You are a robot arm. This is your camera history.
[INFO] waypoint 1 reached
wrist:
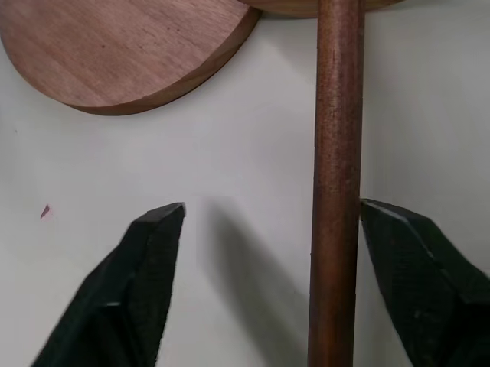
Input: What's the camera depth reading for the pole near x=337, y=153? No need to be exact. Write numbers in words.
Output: Eighty millimetres.
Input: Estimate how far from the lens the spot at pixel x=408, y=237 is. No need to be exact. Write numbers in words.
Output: Seventy-one millimetres.
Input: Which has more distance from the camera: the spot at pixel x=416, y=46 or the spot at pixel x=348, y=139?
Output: The spot at pixel x=416, y=46.
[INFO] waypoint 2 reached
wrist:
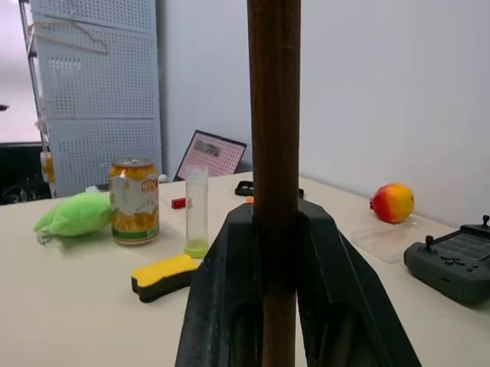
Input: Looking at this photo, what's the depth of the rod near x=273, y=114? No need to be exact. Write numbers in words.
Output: Seventy-three millimetres.
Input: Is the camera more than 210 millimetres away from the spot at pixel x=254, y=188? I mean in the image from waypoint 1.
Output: No.
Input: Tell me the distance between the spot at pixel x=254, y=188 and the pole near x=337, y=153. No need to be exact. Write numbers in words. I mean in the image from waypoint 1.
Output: Forty-seven millimetres.
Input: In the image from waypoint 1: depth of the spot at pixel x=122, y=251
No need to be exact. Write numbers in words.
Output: Sixty-eight millimetres.
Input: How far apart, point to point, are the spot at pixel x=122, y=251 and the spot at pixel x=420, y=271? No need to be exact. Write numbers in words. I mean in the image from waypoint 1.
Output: Sixty-seven millimetres.
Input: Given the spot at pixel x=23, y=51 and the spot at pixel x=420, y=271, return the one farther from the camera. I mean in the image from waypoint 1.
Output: The spot at pixel x=23, y=51.
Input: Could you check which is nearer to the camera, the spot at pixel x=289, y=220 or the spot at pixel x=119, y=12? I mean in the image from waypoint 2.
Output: The spot at pixel x=289, y=220.
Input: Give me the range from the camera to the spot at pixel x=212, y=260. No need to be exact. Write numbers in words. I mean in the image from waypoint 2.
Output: Sixty-nine millimetres.
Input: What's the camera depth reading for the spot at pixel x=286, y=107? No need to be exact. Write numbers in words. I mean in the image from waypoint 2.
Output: Seventy-two millimetres.
